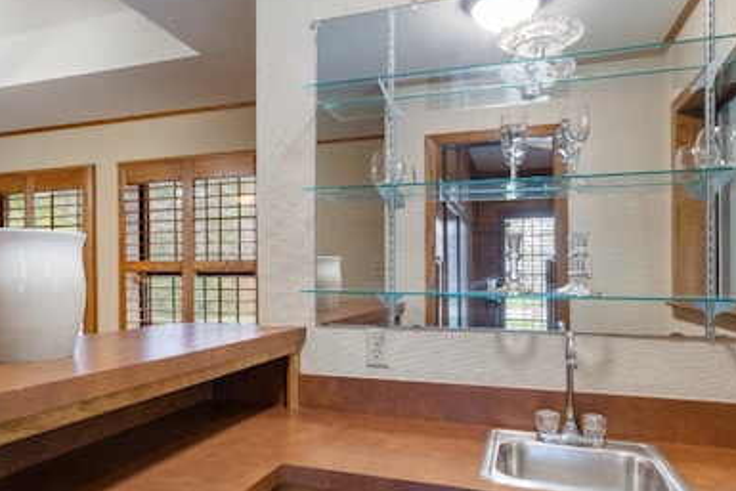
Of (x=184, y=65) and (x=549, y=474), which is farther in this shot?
(x=184, y=65)

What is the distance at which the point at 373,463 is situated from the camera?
1.16m

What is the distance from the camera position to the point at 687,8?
151 cm

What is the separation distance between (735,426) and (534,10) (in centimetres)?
126

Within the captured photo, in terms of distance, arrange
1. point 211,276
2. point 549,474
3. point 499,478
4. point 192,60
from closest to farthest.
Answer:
point 499,478 < point 549,474 < point 192,60 < point 211,276

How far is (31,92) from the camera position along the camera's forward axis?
337 centimetres

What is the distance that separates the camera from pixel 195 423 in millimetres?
1496

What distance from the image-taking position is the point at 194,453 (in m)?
1.22

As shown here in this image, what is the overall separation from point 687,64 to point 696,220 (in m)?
0.43

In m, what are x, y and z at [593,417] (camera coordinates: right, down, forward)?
(0.57, 0.44, 1.34)

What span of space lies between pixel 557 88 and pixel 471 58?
273 mm

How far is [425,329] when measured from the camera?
1614 mm

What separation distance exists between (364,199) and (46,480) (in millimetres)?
1153

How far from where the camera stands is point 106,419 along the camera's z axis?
52.9 inches

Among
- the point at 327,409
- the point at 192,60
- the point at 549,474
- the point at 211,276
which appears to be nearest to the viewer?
the point at 549,474

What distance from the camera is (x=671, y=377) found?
139 centimetres

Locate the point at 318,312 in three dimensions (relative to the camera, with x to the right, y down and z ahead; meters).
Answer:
(-0.17, 0.23, 1.73)

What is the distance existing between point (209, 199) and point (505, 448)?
10.2 ft

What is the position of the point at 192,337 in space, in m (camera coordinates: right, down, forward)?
(-0.50, 0.26, 1.45)

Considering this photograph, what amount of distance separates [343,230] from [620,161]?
0.84 m

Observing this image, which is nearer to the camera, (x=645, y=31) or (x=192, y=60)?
(x=645, y=31)

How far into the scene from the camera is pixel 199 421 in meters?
1.52
